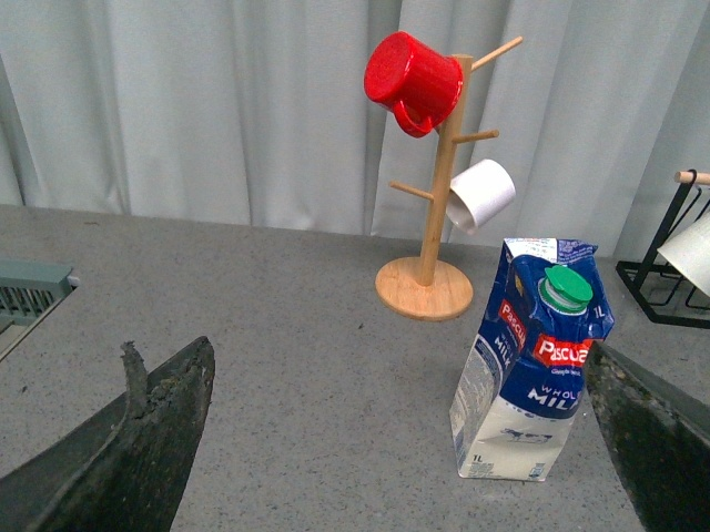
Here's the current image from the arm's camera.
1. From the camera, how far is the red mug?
40.0 centimetres
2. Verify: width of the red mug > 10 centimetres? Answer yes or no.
no
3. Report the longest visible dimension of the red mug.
9.4 centimetres
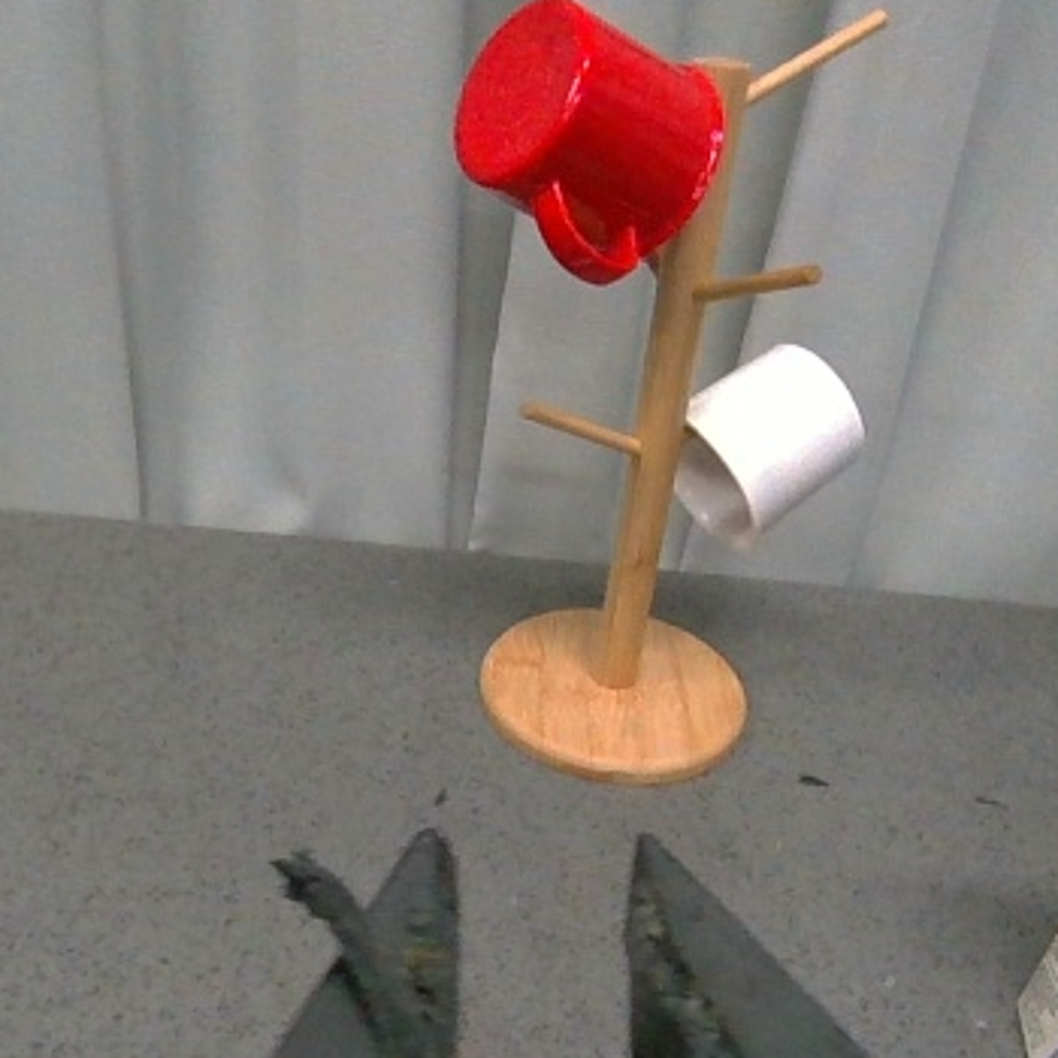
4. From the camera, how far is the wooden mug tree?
58.7 centimetres
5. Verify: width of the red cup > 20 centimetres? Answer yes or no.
no
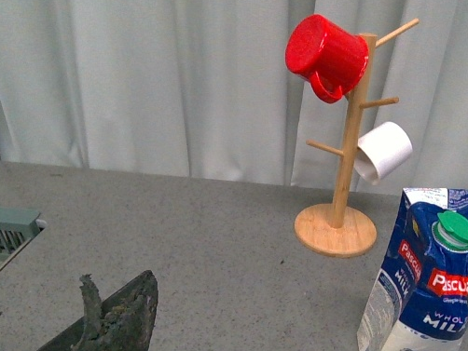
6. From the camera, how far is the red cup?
40.0 centimetres
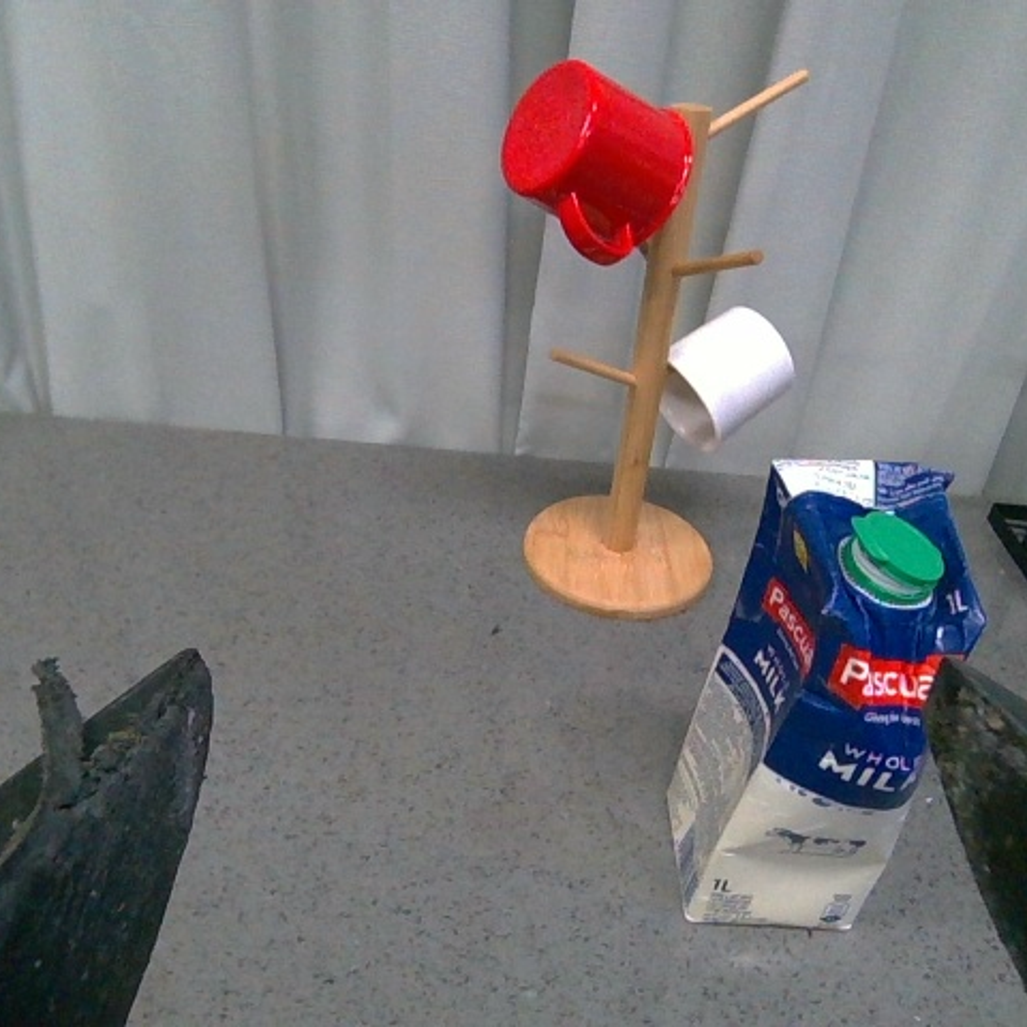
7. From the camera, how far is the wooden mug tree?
58.6 centimetres
